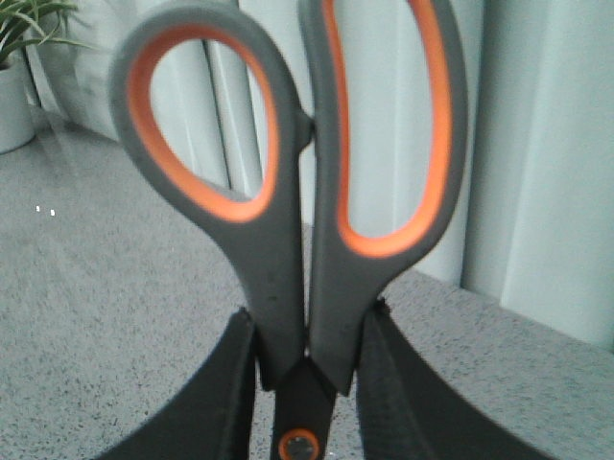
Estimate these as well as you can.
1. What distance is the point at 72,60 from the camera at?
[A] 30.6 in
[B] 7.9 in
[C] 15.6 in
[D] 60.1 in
[A] 30.6 in
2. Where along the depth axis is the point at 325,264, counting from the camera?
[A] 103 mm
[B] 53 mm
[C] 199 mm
[A] 103 mm
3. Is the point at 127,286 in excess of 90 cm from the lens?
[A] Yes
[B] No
[B] No
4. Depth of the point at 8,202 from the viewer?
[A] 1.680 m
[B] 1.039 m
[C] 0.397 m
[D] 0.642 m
[D] 0.642 m
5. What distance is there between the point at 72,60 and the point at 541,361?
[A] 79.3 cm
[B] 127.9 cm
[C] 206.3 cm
[A] 79.3 cm
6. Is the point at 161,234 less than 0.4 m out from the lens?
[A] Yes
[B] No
[B] No
